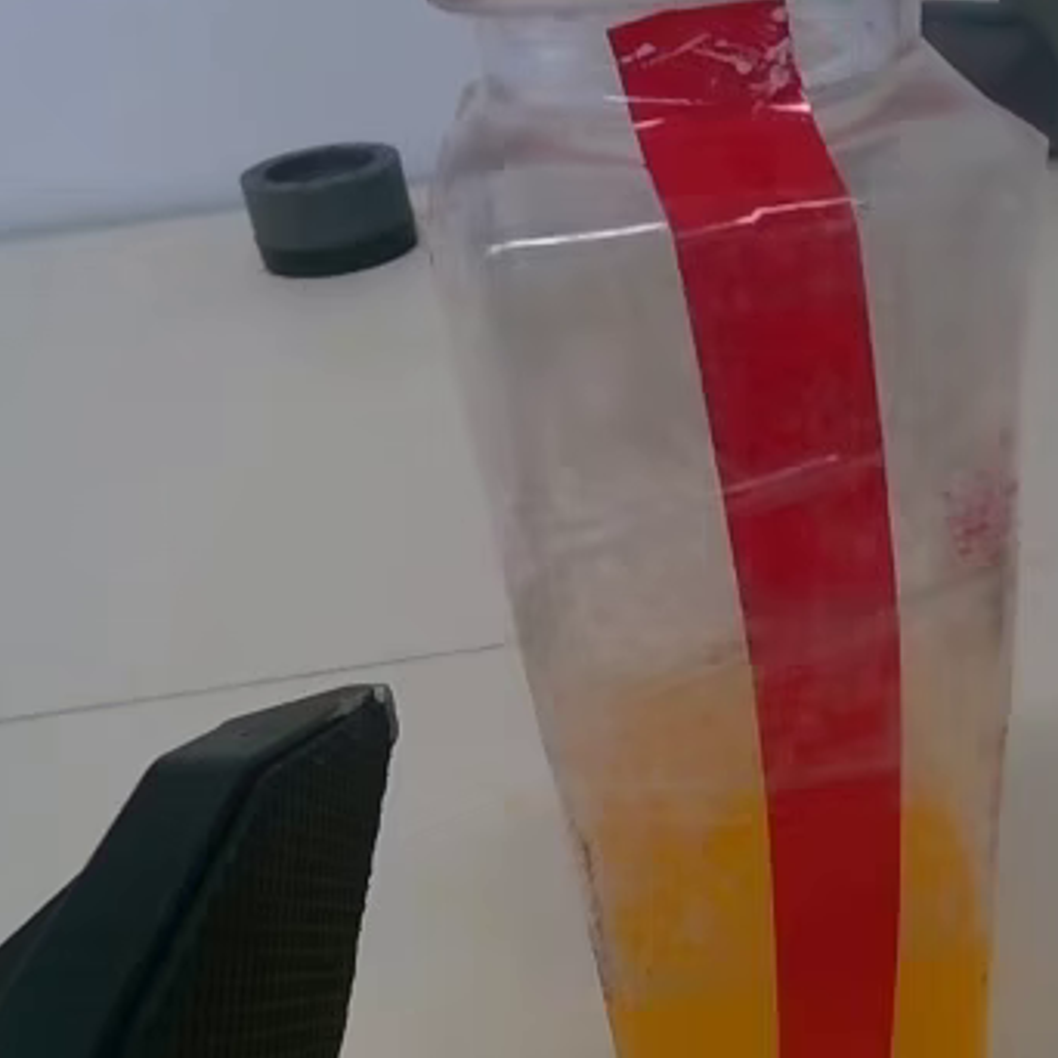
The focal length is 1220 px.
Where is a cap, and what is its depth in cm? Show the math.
Location: (326, 205)
Opposite edges: (251, 228), (405, 193)
Size in the image = sqrt((405 - 251)^2 + (228 - 193)^2) = 158 px
Actual size: about 6.1 cm
Distance from the camera = focal length * actual size / size in the image = 1220 * 6.1 / 158 = 47.1 cm
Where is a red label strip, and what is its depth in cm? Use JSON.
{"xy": [740, 165], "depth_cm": 8.8}
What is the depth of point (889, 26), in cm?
9.3
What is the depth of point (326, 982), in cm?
8.4
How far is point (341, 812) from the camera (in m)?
0.09
